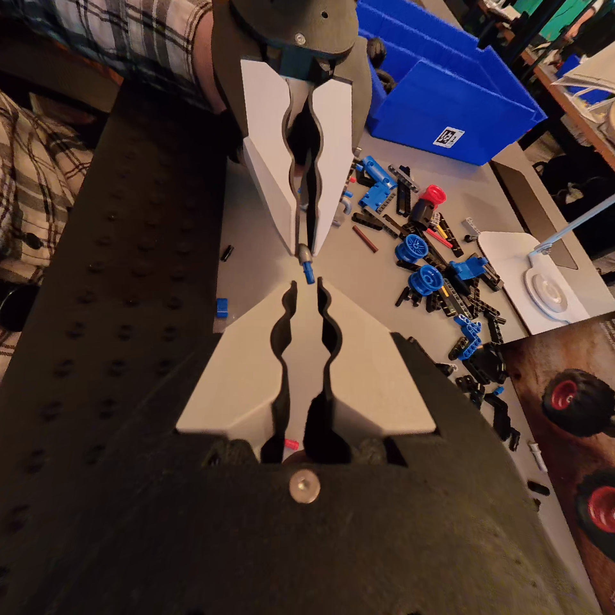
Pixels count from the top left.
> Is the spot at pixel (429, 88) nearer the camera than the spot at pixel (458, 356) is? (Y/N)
N
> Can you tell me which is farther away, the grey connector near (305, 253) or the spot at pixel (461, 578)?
grey connector near (305, 253)
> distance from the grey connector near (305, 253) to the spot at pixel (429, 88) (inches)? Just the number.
14.2
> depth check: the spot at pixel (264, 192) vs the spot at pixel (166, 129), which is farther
spot at pixel (166, 129)
